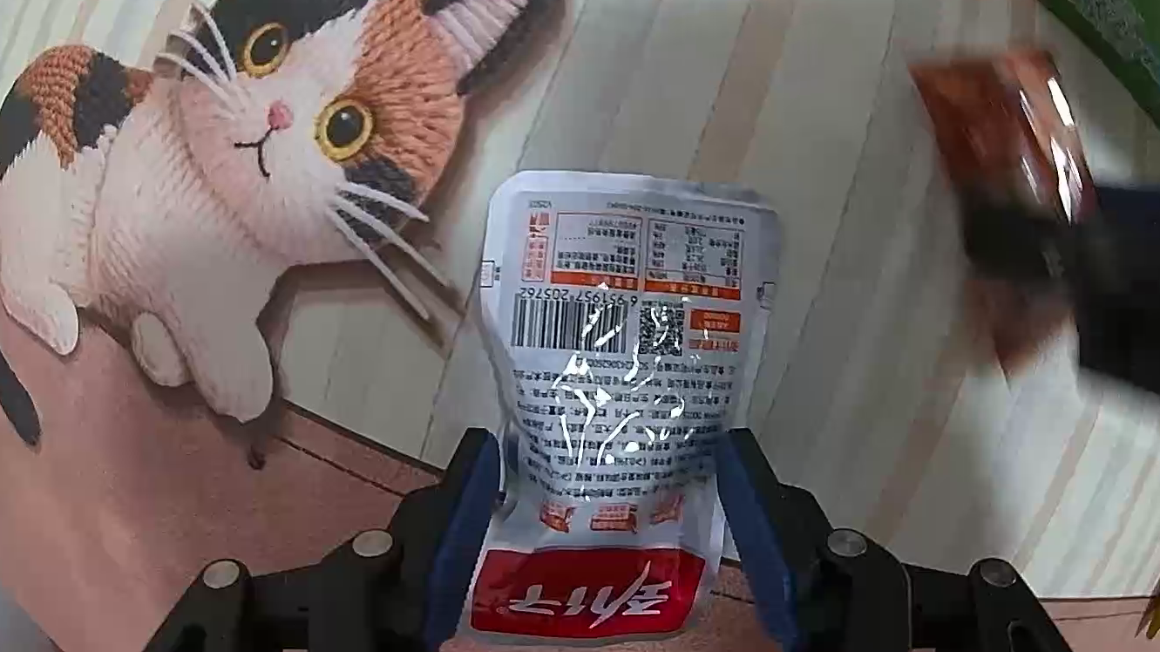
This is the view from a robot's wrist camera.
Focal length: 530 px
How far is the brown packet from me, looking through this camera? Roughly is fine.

The brown packet is at a depth of 11 cm.

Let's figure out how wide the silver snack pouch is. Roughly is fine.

For the silver snack pouch, the width is 5 cm.

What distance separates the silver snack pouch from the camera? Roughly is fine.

The z-distance from the camera to the silver snack pouch is 11 cm.

